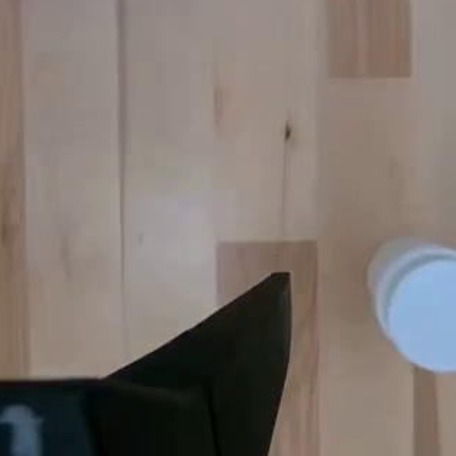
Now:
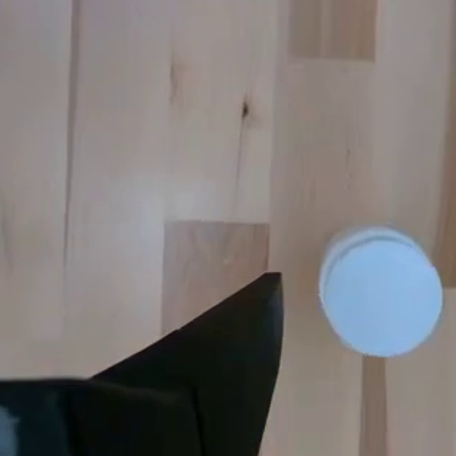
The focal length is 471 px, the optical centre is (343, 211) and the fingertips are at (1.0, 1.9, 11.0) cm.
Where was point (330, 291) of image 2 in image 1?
[390, 311]
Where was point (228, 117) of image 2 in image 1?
[271, 140]
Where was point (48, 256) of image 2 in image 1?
[107, 279]
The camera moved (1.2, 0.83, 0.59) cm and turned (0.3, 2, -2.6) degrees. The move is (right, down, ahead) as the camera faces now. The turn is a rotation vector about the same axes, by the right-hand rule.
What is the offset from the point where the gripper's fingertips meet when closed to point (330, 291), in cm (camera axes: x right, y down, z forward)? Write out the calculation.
Same point in image 1: (390, 311)
Lens distortion: small
Without the rotation = (390, 311) rotated by (-0.3, -2, 2.6) degrees = (369, 315)
Disparity in x = 369 − 330 = 39 px
Pixels from centre = 369 − 343 = 26 px
Depth = (focal length × move right − pixels from centre × move ahead) ÷ disparity = (471 × 1.2 − 26 × 0.59) ÷ 39 = (565.2 − 15.34) ÷ 39 = 549.86 ÷ 39 = 14.1 cm
Right of the camera = (x − centre x) × depth ÷ focal length = (330 − 343) × 14.1 ÷ 471 = -0.4 cm
Down from the camera = (y − centre y) × depth ÷ focal length = (291 − 211) × 14.1 ÷ 471 = 2.4 cm
From the fingertips = (right, down, depth) − fingertips = (-0.4, 2.4, 14.1) − (1.0, 1.9, 11.0) = (-1.4, 0.5, 3.1) cm
Is that point where the fingertips would close? no
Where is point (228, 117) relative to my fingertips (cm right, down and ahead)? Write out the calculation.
Same point in image 1: (271, 140)
Lens distortion: small
Without the rotation = (271, 140) rotated by (-0.3, -2, 2.6) degrees = (257, 139)
Disparity in x = 257 − 228 = 29 px
Pixels from centre = 257 − 343 = -86 px
Depth = (focal length × move right − pixels from centre × move ahead) ÷ disparity = (471 × 1.2 − (-86) × 0.59) ÷ 29 = (565.2 − (-50.74)) ÷ 29 = 615.94 ÷ 29 = 21.2 cm
Right of the camera = (x − centre x) × depth ÷ focal length = (228 − 343) × 21.2 ÷ 471 = -5.2 cm
Down from the camera = (y − centre y) × depth ÷ focal length = (117 − 211) × 21.2 ÷ 471 = -4.2 cm
From the fingertips = (right, down, depth) − fingertips = (-5.2, -4.2, 21.2) − (1.0, 1.9, 11.0) = (-6.2, -6.1, 10.2) cm
Is that point where the fingertips would close? no
